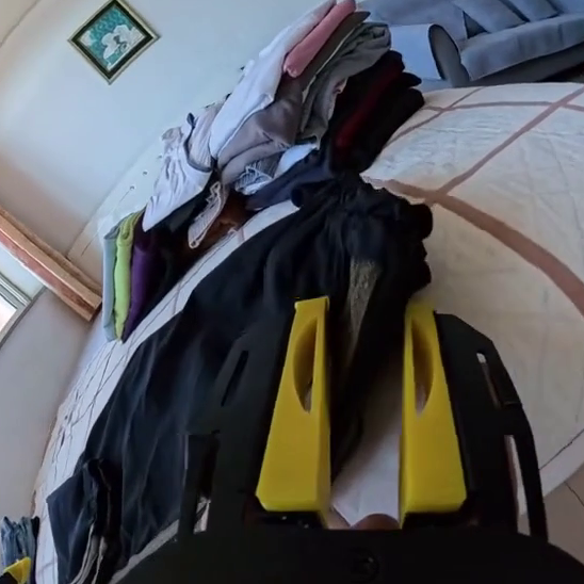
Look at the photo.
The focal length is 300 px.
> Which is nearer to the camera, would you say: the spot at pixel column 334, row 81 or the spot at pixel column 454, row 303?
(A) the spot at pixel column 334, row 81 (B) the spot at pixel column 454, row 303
(B)
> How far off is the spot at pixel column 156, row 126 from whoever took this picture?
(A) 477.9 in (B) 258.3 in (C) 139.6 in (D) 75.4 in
(D)
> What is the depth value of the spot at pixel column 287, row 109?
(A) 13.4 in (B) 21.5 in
(A)
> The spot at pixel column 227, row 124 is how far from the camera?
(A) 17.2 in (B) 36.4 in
(A)
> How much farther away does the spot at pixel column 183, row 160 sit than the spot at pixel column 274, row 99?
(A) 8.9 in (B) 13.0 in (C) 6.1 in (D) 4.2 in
(A)
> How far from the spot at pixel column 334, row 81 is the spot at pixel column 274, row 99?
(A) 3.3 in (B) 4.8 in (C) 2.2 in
(A)
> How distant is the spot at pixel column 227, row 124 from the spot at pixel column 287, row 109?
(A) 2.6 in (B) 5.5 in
(B)
